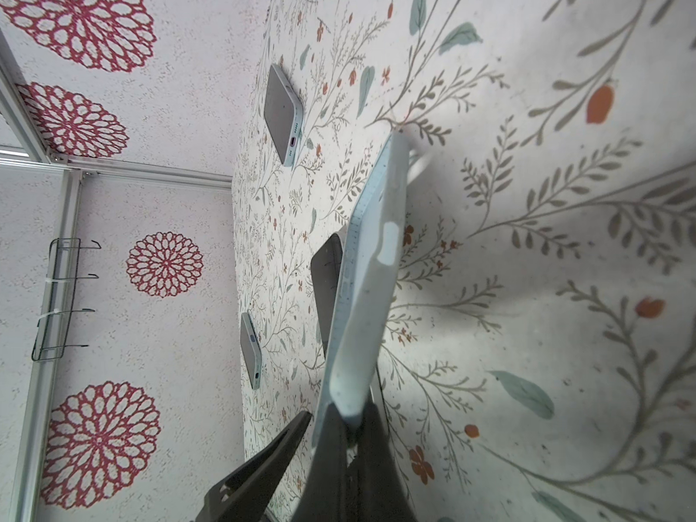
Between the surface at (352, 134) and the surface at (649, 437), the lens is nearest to the surface at (649, 437).
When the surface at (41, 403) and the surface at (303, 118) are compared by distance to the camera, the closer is the surface at (303, 118).
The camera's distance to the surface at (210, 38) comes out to 54.5 cm.
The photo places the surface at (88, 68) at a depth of 56.0 cm.
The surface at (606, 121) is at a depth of 9.0 cm.
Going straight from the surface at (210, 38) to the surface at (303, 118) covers 38.4 cm.
